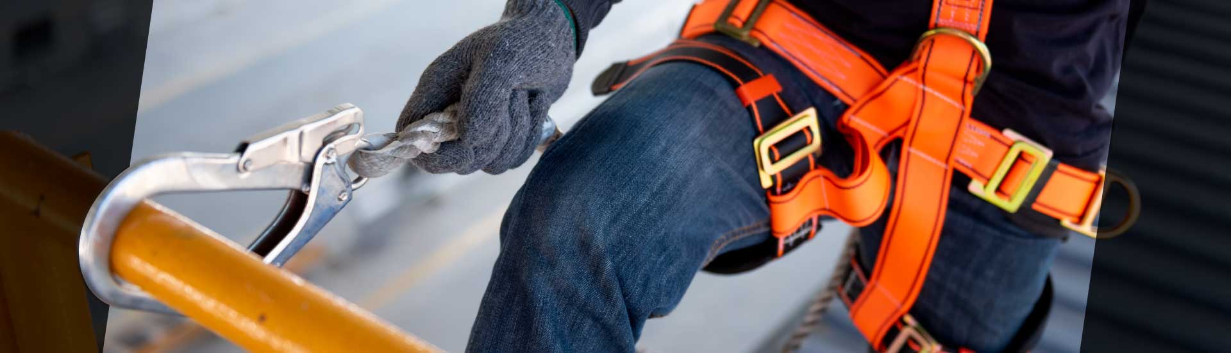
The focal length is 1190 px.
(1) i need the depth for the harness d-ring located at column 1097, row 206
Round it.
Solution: Depth: 0.97 m.
